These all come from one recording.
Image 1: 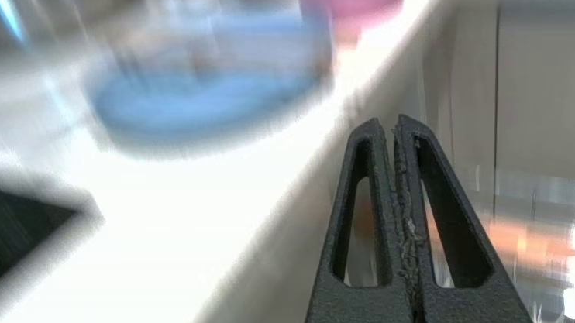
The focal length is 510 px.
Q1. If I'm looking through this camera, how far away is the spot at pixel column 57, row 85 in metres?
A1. approx. 0.49 metres

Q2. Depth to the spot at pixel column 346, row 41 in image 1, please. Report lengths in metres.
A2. approx. 0.45 metres

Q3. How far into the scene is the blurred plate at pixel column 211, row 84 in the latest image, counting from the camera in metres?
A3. approx. 0.42 metres

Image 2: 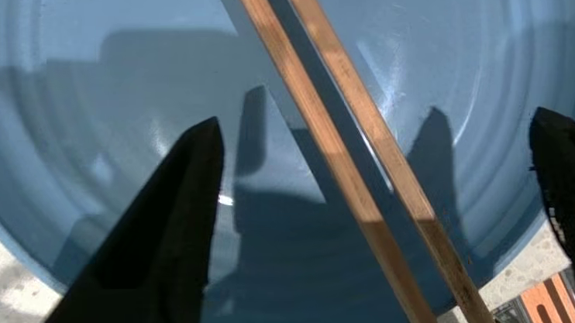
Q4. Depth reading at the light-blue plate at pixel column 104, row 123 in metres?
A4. approx. 0.18 metres

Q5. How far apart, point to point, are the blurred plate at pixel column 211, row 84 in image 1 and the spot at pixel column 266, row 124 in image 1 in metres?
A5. approx. 0.08 metres

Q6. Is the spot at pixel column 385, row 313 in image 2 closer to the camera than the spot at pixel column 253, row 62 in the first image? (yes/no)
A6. yes

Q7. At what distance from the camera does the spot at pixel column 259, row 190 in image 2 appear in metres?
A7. approx. 0.18 metres

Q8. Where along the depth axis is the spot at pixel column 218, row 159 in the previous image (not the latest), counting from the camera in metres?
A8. approx. 0.34 metres

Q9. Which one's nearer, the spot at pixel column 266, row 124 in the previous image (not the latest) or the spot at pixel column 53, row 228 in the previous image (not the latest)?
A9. the spot at pixel column 53, row 228 in the previous image (not the latest)

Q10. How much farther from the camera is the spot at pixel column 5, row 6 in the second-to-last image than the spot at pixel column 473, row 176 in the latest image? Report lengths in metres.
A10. 0.35 metres

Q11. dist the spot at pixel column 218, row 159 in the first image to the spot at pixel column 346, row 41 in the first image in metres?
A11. approx. 0.18 metres

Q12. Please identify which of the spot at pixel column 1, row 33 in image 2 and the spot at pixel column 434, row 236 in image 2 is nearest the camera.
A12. the spot at pixel column 434, row 236 in image 2

